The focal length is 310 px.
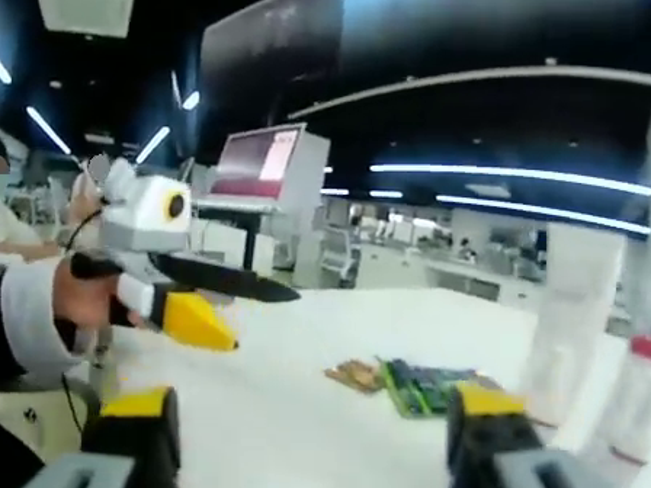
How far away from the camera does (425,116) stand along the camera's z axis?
3785 millimetres

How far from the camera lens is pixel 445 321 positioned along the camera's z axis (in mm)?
637

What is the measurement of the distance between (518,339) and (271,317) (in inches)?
21.03

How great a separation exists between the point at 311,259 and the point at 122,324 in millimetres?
3697

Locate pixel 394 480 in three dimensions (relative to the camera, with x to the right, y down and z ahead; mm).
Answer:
(51, 165, 163)

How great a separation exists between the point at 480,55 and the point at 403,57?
78.6 centimetres

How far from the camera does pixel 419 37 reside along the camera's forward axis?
220.1 centimetres

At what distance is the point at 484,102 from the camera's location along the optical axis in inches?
116.17

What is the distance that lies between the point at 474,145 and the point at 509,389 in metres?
4.591

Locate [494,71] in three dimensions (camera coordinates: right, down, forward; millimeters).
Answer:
(1617, -1653, 2230)

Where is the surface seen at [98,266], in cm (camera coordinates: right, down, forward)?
(-16.9, 1.5, 18.1)

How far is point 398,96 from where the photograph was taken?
11.484 feet

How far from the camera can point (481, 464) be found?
0.054m

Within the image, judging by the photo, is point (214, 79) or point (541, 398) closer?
point (541, 398)

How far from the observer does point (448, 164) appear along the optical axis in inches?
185.08

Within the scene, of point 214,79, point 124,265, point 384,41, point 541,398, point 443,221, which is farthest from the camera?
point 443,221

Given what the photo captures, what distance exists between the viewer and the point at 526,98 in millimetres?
2511

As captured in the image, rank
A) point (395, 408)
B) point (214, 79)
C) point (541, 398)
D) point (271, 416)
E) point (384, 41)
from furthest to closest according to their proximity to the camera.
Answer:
point (384, 41) → point (214, 79) → point (395, 408) → point (271, 416) → point (541, 398)

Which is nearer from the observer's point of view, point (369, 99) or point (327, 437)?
point (327, 437)

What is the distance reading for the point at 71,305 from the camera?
0.199m

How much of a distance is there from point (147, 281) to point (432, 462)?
0.248 metres

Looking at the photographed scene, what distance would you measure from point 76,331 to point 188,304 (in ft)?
0.547

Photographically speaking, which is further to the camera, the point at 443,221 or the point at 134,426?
the point at 443,221
